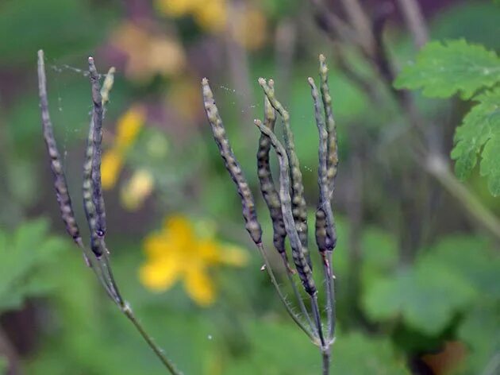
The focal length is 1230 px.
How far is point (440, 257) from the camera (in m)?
0.350
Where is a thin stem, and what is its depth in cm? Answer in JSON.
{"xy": [282, 295], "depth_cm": 22.7}
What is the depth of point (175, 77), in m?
0.458
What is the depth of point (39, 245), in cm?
30.1
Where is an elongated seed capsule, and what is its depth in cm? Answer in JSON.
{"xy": [55, 156], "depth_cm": 22.4}
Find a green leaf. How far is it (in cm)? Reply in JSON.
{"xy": [436, 285], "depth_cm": 33.4}
